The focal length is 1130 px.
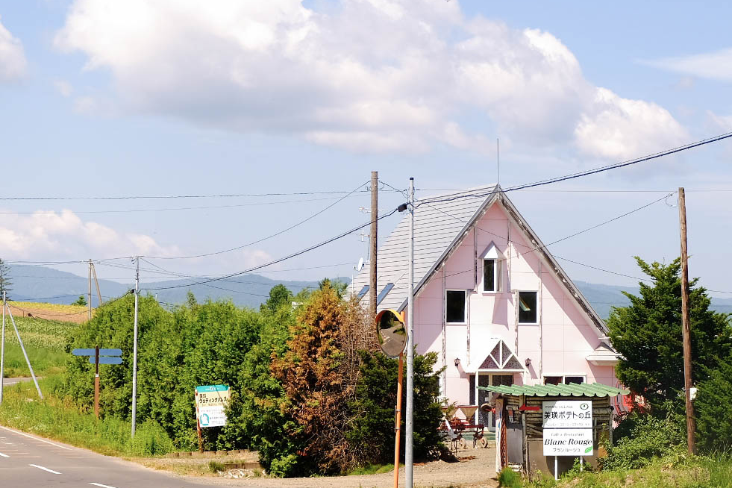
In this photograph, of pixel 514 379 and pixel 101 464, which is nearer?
pixel 101 464

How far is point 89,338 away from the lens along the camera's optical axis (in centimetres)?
5423

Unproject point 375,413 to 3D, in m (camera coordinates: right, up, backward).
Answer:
(0.28, -4.96, -33.20)

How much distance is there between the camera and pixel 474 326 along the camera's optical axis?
152 ft

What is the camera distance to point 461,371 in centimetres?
4573

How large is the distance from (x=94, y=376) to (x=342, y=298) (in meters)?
22.6

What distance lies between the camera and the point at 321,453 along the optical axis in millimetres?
33567

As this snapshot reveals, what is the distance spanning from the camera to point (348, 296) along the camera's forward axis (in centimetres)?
3585

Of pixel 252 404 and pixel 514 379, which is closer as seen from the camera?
pixel 252 404

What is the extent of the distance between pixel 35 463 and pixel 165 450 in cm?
609

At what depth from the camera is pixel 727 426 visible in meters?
31.8

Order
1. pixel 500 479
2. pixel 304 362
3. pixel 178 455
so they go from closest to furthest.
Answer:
pixel 500 479 → pixel 304 362 → pixel 178 455

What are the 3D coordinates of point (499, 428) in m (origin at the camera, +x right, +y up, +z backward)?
(3.53, -4.90, -30.08)

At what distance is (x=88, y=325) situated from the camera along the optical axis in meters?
55.2

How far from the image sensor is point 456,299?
46273mm

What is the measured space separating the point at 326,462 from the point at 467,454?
257 inches

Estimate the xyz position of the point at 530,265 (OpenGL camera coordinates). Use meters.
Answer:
(6.78, -0.89, -47.22)

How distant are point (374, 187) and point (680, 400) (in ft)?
38.0

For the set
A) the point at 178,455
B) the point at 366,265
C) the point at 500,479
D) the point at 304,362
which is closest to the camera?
the point at 500,479

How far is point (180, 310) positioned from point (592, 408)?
991 inches

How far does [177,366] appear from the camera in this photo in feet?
149

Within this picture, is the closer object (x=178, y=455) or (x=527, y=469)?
(x=527, y=469)

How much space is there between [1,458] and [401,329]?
15.7 meters
